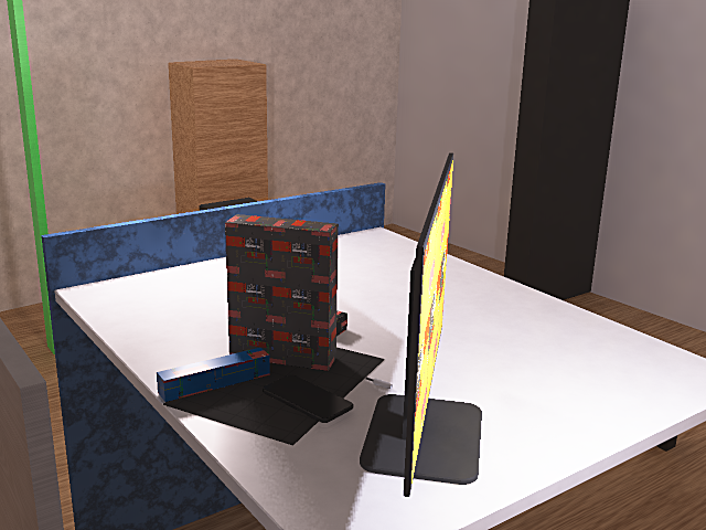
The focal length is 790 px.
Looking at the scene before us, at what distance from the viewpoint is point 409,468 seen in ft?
3.072

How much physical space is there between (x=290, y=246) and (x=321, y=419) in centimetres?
29.9

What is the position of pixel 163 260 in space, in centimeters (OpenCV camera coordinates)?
(-45.3, -1.2, 188.2)

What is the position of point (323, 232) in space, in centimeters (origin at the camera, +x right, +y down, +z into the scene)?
(-4.9, -5.4, 132.4)

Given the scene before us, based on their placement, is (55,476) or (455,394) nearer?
(55,476)

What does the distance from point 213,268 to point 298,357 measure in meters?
0.562

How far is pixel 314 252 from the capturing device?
133.9 centimetres

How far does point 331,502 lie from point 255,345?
436 millimetres

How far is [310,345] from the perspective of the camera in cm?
139.9

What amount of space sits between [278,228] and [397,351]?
0.345 meters

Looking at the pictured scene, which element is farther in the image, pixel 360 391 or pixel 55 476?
pixel 360 391

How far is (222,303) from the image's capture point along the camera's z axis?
5.568 feet

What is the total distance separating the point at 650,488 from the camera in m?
2.369

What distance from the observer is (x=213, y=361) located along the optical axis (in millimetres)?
1344

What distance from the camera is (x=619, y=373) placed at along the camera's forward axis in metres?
1.432

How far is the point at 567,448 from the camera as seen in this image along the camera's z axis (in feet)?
3.921

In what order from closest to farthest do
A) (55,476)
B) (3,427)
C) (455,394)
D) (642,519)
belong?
(55,476), (3,427), (455,394), (642,519)

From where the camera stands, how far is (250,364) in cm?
135.9

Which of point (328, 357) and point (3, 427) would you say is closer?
point (3, 427)

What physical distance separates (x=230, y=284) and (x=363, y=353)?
11.14 inches

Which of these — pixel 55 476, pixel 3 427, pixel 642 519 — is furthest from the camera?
pixel 642 519

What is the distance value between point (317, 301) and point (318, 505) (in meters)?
0.409

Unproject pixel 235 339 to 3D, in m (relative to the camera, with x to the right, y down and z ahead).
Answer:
(-0.214, 0.136, 1.433)
